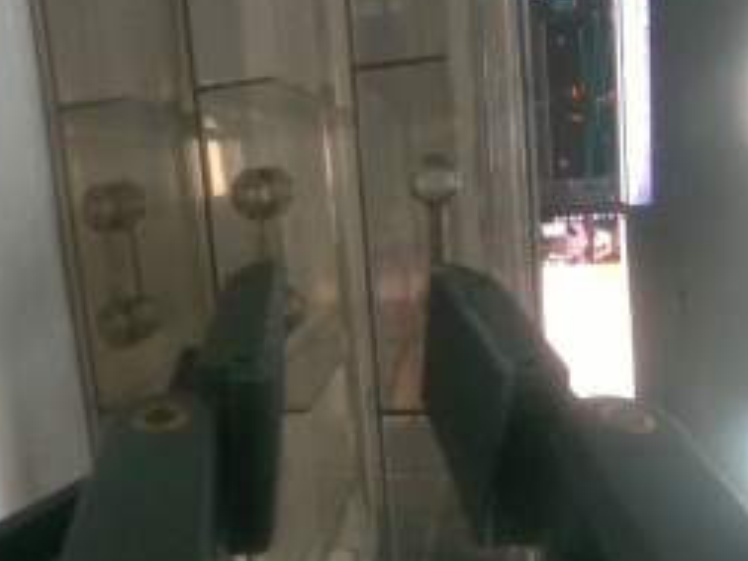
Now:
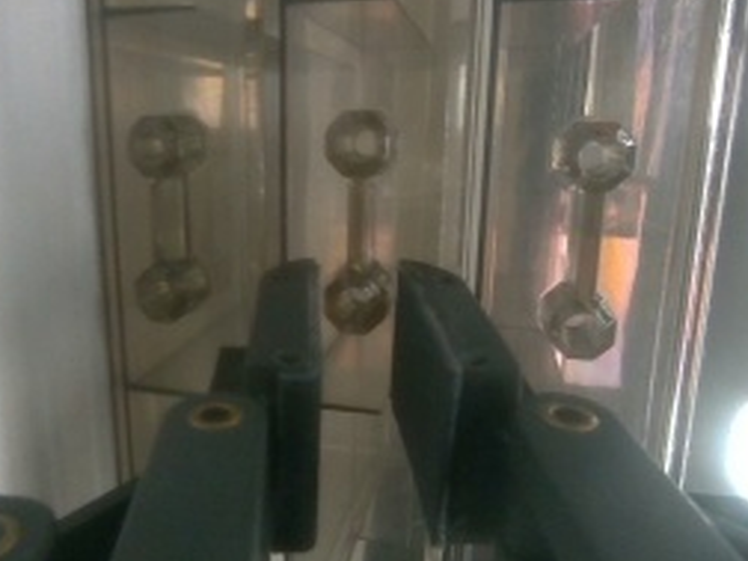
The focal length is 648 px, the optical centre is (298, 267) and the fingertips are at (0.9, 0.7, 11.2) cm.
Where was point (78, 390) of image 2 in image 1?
[58, 414]
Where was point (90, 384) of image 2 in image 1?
[68, 409]
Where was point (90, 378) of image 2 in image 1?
[68, 404]
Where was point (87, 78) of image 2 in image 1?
[48, 158]
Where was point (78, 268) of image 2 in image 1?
[51, 311]
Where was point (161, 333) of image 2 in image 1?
[122, 360]
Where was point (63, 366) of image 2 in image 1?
[43, 392]
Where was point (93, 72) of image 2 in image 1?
[53, 154]
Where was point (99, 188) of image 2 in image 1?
[64, 246]
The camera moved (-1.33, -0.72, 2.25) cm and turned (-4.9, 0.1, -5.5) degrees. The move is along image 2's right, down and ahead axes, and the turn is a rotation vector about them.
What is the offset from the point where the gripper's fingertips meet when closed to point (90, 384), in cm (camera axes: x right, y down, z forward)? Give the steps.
Same point in image 1: (68, 409)
Lens distortion: small
With the camera's turn undone = (68, 409) rotated by (4.9, -0.1, 5.5) degrees = (60, 330)
Shift in y = 330 - 384 = -54 px
Pixels from centre = 330 - 267 = 63 px
Depth = (focal length * move down - pixels from centre * move ahead) / shift = (648 * (-0.72) - 63 * 2.25) / (-54) = (-466.56 - 141.75) / (-54) = -608.31 / (-54) = 11.3 cm
Right of the camera = (x - centre x) * depth / focal length = (90 - 298) * 11.3 / 648 = -3.6 cm
Down from the camera = (y - centre y) * depth / focal length = (384 - 267) * 11.3 / 648 = 2.0 cm
From the fingertips = (right, down, depth) - fingertips = (-3.6, 2.0, 11.3) - (0.9, 0.7, 11.2) = (-4.5, 1.3, 0.1) cm
Is that point where the fingertips would close? maybe
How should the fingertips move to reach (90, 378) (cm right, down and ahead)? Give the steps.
Same point in image 1: (68, 404)
Lens distortion: small
With the camera's turn undone = (68, 404) rotated by (4.9, -0.1, 5.5) degrees = (60, 325)
Shift in y = 325 - 378 = -53 px
Pixels from centre = 325 - 267 = 58 px
Depth = (focal length * move down - pixels from centre * move ahead) / shift = (648 * (-0.72) - 58 * 2.25) / (-53) = (-466.56 - 130.5) / (-53) = -597.06 / (-53) = 11.3 cm
Right of the camera = (x - centre x) * depth / focal length = (90 - 298) * 11.3 / 648 = -3.6 cm
Down from the camera = (y - centre y) * depth / focal length = (378 - 267) * 11.3 / 648 = 1.9 cm
From the fingertips = (right, down, depth) - fingertips = (-3.6, 1.9, 11.3) - (0.9, 0.7, 11.2) = (-4.5, 1.2, 0.1) cm
Is that point where the fingertips would close? maybe
